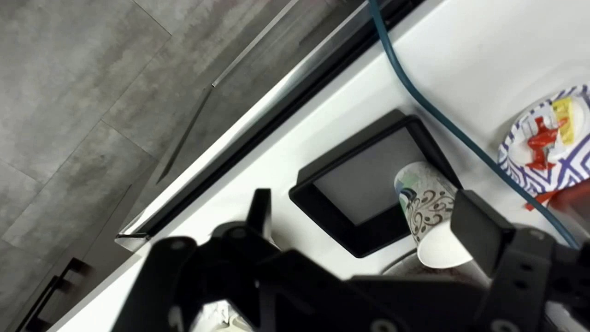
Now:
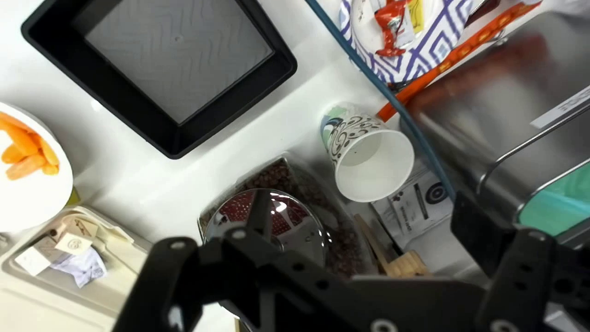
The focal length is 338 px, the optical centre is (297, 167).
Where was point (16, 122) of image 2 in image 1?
hidden
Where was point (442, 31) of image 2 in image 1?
out of view
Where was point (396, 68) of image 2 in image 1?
[547, 179]
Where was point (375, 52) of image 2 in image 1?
[525, 165]
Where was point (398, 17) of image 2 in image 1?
[550, 143]
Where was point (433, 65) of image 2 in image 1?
[585, 177]
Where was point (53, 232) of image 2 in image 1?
hidden
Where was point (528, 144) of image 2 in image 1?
out of view
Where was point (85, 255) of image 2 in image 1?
hidden
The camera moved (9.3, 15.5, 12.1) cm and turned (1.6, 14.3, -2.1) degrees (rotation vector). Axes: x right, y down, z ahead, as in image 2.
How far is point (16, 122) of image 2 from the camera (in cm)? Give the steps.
Same point in image 1: hidden, so can't triangulate
Depth ≈ 33.0 cm
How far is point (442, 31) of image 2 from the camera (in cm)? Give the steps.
Same point in image 1: out of view, so can't triangulate
Depth ≈ 39.4 cm
